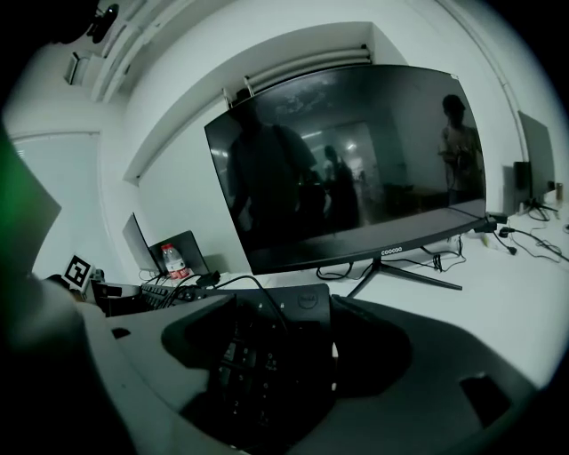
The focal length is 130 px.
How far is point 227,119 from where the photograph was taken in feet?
0.691

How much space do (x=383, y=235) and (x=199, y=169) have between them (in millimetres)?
912

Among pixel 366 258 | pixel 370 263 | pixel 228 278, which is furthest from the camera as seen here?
pixel 228 278

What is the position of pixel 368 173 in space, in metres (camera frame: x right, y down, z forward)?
(0.137, -0.091, 0.189)

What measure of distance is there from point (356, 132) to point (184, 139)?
39.60 inches

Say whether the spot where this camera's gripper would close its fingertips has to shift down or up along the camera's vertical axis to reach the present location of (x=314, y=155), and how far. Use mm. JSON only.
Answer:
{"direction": "up", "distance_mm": 175}

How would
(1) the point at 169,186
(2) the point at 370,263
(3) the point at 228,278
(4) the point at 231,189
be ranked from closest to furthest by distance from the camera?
(4) the point at 231,189 < (2) the point at 370,263 < (3) the point at 228,278 < (1) the point at 169,186

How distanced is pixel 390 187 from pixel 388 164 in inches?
1.46

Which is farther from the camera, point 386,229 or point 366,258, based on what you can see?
point 366,258

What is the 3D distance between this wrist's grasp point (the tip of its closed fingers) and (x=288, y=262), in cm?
17.2

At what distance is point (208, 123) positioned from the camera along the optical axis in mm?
221

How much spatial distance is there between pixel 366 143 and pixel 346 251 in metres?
0.191

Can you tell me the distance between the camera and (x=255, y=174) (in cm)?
23.6

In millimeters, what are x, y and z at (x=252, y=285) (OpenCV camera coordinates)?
(-109, 194, 436)

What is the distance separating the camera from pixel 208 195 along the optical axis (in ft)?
2.342

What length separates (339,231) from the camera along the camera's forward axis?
232 millimetres

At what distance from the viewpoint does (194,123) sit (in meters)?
0.616

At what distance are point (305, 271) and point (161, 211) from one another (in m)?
1.210

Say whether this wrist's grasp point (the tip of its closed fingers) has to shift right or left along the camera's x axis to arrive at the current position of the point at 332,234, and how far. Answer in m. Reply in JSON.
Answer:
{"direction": "right", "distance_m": 0.093}

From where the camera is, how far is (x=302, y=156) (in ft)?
0.678

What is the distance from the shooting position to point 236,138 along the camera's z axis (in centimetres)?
22.0

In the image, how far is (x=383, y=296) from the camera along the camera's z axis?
23.4 centimetres

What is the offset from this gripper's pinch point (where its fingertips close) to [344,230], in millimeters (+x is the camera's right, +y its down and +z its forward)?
(114, -51, 122)

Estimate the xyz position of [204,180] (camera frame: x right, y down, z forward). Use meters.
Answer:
(-0.466, -0.285, 0.695)

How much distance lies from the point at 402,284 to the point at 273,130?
1.372 feet

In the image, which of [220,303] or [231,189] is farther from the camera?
[231,189]

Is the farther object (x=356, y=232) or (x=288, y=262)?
(x=288, y=262)
